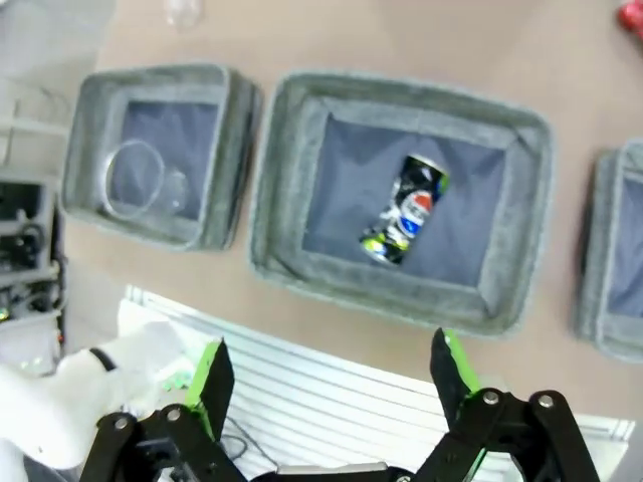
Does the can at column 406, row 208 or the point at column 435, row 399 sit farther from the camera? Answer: The point at column 435, row 399.
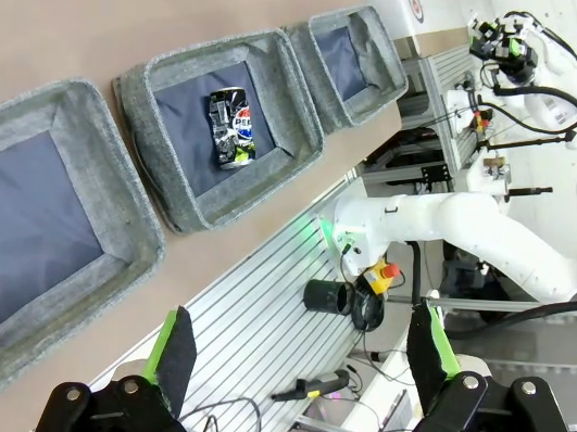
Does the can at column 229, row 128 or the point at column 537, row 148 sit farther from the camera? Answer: The point at column 537, row 148.
